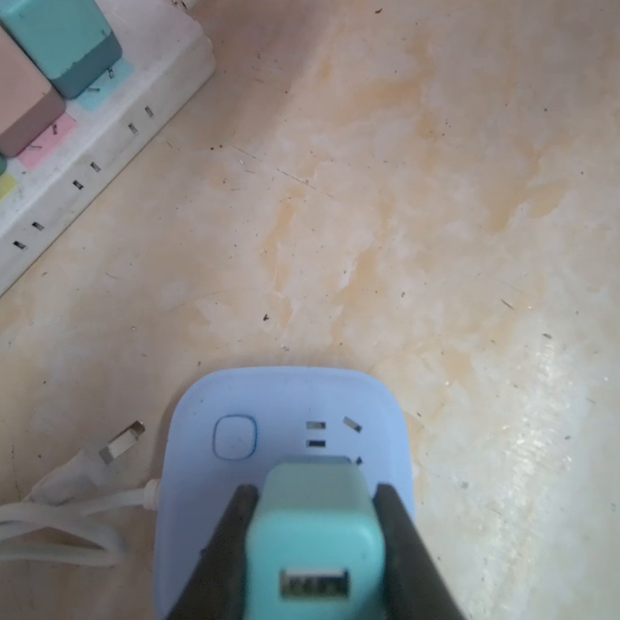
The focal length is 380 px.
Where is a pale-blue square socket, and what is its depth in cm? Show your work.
Pixel: (281, 390)
Edge pixels: (159, 505), (402, 412)
Size in pixels = √((402 − 159)² + (505 − 412)²) = 260 px
Real size ≈ 10.1 cm
Distance from the camera = focal length × real size ÷ size in pixels = 380 × 10.1 ÷ 260 = 14.8 cm
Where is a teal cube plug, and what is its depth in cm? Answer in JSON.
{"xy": [313, 538], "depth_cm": 6.8}
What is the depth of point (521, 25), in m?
0.23
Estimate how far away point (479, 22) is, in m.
0.23
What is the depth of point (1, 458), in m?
0.19
